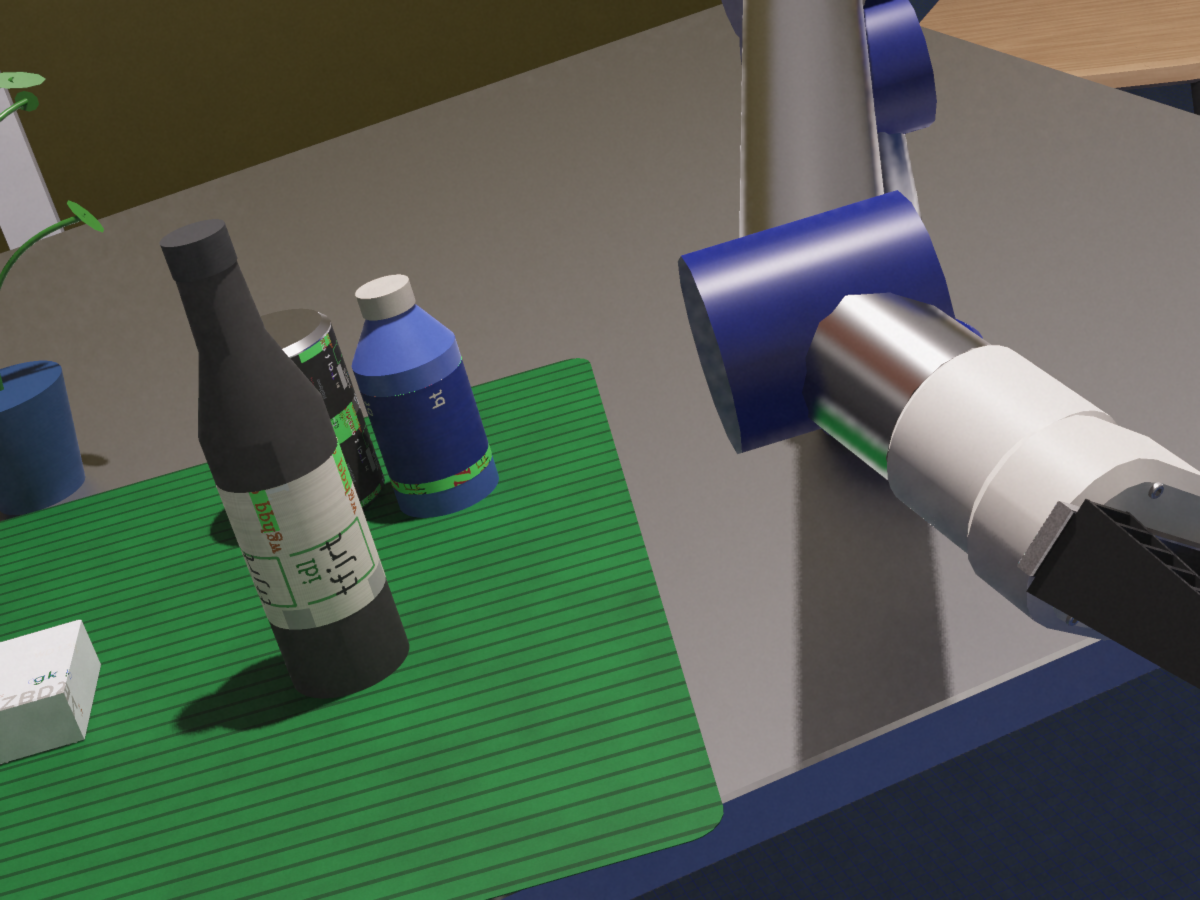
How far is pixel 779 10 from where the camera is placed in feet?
2.738

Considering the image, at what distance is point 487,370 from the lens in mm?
1247

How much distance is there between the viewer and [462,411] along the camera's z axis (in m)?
1.062

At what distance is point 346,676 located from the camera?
3.036 ft

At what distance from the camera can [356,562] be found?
912mm

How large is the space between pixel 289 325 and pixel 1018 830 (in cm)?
99.8

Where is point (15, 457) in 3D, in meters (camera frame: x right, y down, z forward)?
(-0.364, 0.005, 1.207)

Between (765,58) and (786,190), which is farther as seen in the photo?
(765,58)

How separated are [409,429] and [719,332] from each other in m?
0.439

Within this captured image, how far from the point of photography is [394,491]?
1.090 meters

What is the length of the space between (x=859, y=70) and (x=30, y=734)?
509mm

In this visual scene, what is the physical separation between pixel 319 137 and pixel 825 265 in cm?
399.4

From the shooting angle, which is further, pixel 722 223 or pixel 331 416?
pixel 722 223

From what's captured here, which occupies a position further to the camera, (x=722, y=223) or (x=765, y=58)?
(x=722, y=223)

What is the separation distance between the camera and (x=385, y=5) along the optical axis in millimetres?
4460

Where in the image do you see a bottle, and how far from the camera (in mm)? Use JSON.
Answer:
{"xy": [420, 403], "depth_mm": 1046}

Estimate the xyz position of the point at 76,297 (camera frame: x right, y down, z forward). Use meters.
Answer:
(-0.436, -0.127, 1.615)

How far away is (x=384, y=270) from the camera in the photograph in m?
1.475
